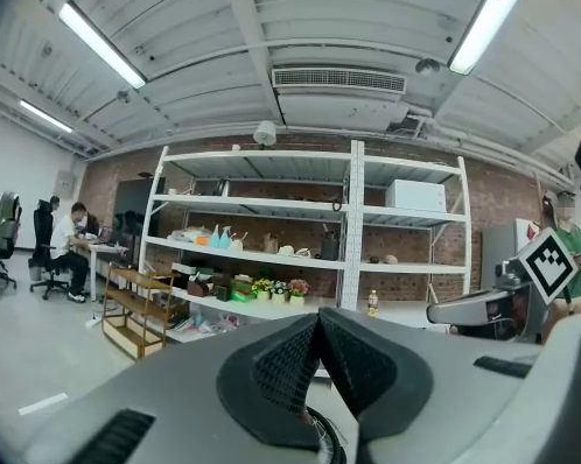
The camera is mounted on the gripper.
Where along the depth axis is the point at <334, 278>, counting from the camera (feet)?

5.9 feet

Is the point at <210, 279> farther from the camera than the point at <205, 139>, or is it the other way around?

the point at <205, 139>

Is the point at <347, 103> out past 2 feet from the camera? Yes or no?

yes

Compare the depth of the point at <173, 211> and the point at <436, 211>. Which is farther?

the point at <173, 211>

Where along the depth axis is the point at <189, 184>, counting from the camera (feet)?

7.5 feet

